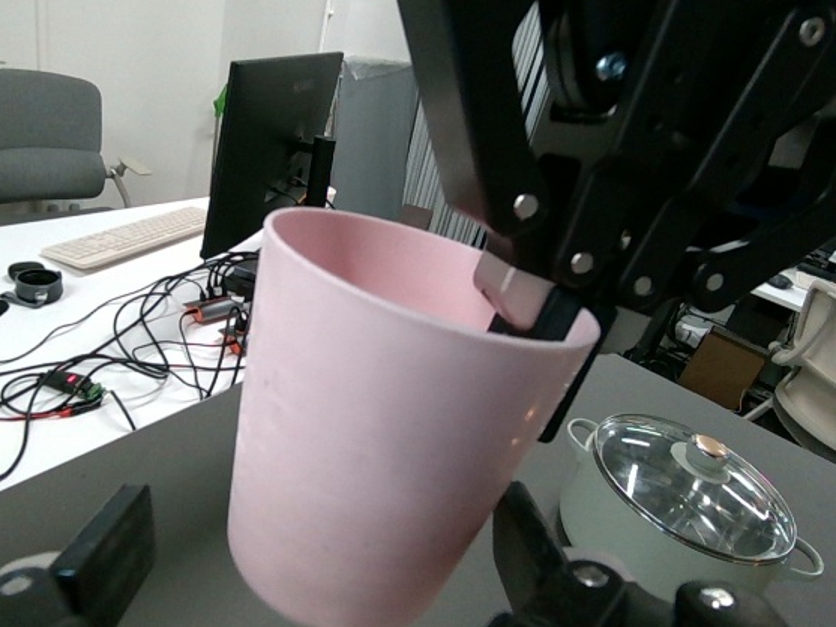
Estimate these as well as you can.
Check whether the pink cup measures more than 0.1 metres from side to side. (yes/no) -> no
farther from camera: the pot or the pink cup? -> the pot
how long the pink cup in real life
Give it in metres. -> 0.104 metres
